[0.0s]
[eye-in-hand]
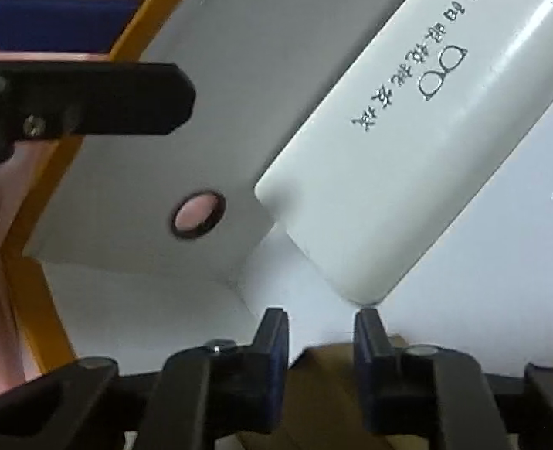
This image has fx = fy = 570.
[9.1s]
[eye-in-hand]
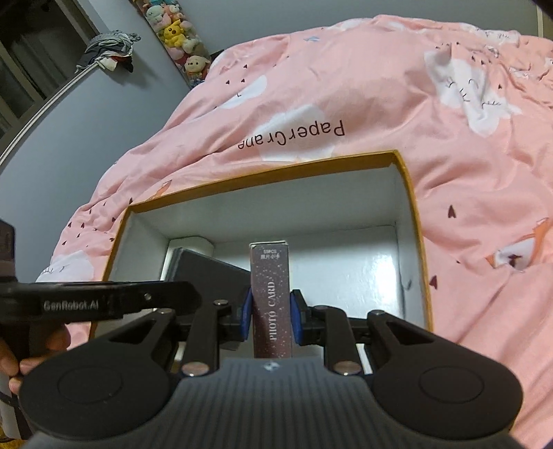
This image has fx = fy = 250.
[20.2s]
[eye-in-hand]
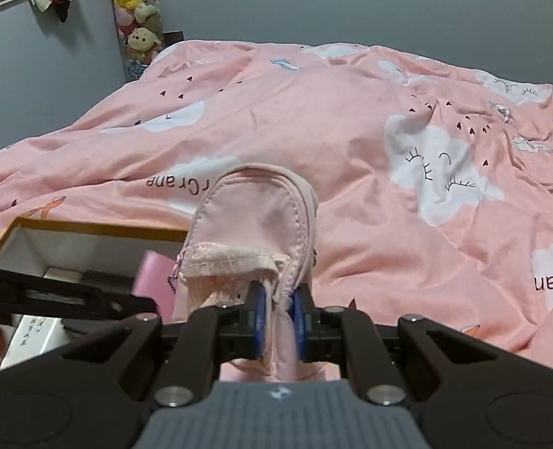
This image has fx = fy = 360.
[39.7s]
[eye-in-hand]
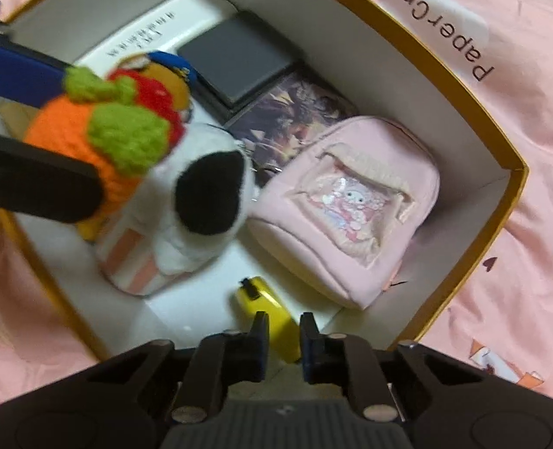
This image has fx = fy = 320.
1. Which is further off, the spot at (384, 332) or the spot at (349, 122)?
The spot at (349, 122)
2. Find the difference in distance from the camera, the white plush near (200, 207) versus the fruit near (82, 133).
7.6 centimeters
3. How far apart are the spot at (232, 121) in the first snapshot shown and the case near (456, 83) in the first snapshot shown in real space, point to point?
7.7 centimeters
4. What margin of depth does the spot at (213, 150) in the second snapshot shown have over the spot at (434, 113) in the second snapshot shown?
16.5 centimeters
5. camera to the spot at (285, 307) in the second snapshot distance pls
13.5 centimeters
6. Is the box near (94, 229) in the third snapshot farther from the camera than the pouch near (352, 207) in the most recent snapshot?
Yes
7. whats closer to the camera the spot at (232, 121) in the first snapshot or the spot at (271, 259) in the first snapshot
The spot at (232, 121) in the first snapshot
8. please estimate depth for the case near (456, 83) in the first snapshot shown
18.5 centimeters
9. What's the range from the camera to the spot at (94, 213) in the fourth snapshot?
7.7 centimeters
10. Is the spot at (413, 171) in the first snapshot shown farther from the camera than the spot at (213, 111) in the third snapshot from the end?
No
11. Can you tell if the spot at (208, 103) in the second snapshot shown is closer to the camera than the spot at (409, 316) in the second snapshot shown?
No
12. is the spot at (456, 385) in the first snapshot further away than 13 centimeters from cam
No
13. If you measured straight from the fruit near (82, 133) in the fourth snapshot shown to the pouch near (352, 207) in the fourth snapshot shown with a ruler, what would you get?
14.9 centimeters
